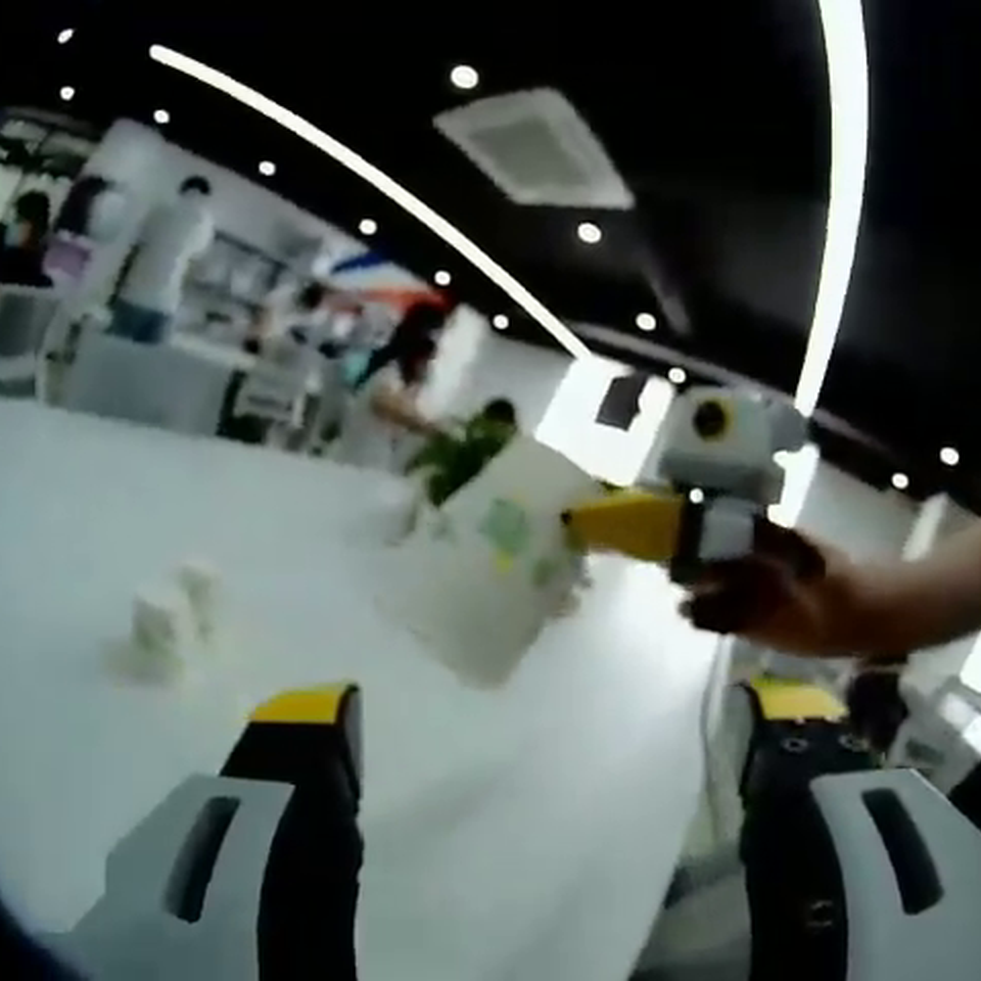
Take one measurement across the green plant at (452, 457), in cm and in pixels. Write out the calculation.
True size ≈ 19.2 cm
Edge pixels: (423, 482), (495, 422)
Size in pixels = √((495 - 423)² + (482 - 422)²) = 94 px
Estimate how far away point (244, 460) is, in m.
0.82
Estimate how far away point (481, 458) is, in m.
0.77
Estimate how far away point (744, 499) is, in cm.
23.5
